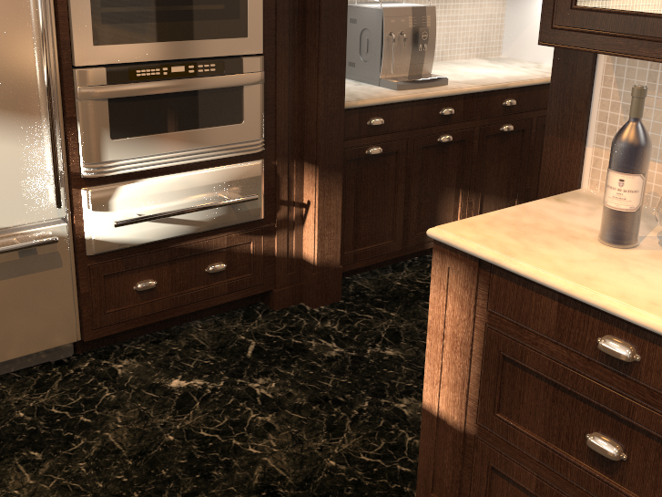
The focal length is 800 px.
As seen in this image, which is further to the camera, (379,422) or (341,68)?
(341,68)

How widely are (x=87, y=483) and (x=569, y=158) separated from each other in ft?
5.70

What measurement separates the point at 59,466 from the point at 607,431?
1680 mm

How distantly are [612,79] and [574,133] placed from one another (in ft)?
0.65

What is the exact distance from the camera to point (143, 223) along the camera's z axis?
121 inches

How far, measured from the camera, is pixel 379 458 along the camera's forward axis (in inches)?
103

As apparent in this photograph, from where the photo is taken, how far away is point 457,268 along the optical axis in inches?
76.9

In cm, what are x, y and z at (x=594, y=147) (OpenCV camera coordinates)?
(76, -29, 228)

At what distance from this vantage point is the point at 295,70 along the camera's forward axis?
3.29 m

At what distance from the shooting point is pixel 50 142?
273 cm

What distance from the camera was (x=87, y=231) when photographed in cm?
296

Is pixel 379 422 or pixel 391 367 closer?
pixel 379 422

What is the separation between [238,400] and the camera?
2.92 m

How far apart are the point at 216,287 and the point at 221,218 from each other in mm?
311

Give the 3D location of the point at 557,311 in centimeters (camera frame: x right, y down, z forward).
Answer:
(49, 14, 174)

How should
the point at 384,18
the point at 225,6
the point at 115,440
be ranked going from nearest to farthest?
the point at 115,440
the point at 225,6
the point at 384,18

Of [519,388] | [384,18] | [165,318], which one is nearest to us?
[519,388]

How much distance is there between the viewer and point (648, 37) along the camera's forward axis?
5.77ft

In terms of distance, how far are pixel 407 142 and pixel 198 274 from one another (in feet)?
3.88

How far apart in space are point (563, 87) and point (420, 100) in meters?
1.48

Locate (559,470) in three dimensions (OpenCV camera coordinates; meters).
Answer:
(0.52, 0.50, 1.83)

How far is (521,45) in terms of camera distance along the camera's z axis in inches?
191
